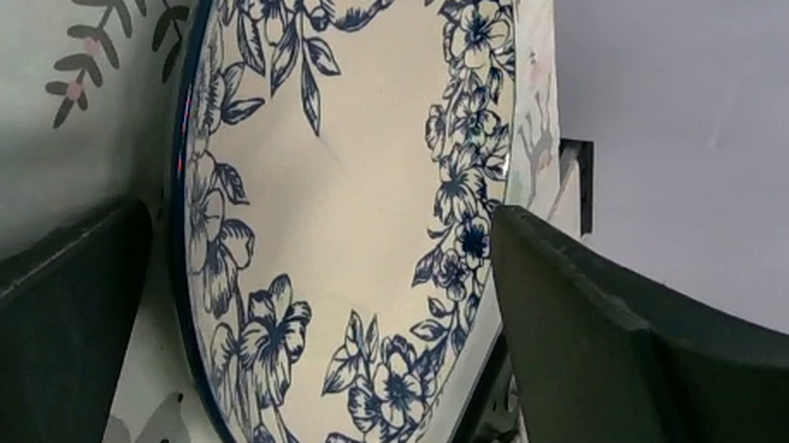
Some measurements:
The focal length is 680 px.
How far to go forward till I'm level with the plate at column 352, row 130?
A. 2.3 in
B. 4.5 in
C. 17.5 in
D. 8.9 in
A.
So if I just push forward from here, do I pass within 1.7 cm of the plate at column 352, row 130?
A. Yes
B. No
B.
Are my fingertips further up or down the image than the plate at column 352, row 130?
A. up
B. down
B.
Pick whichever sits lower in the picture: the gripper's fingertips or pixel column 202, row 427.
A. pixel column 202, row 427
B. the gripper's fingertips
A.
